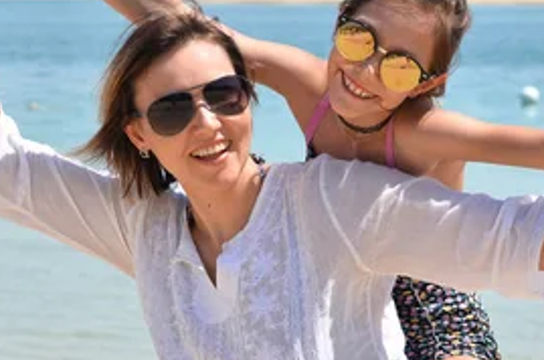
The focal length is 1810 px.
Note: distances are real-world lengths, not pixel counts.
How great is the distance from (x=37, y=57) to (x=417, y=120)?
43.2 m

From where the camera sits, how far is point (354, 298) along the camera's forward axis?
2668mm

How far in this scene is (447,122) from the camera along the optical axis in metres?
2.87

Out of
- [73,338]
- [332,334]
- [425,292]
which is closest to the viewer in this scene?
[332,334]

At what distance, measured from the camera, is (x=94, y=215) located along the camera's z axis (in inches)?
114

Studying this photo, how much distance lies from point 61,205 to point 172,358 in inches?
13.9

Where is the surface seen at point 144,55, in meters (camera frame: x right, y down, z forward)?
(-0.19, -0.19, 2.74)

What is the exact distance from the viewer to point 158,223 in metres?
2.81

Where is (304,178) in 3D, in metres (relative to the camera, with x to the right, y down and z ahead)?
(0.05, 0.00, 2.68)

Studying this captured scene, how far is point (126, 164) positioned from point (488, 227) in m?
0.63

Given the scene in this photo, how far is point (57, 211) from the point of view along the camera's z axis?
2.90m

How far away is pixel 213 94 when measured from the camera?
269cm

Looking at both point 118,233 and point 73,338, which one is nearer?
point 118,233

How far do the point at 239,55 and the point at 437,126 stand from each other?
34cm

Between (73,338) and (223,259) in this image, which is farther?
(73,338)

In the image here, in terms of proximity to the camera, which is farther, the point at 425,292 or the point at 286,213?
the point at 425,292

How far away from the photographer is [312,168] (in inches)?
106

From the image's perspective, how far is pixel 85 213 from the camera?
114 inches

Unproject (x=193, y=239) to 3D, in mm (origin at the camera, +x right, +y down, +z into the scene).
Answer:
(-121, 91, 2771)

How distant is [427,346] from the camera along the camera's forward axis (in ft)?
10.0

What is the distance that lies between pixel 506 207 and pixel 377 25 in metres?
0.49

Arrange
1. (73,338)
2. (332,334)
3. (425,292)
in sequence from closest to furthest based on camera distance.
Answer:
(332,334)
(425,292)
(73,338)

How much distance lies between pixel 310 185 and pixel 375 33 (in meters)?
0.34
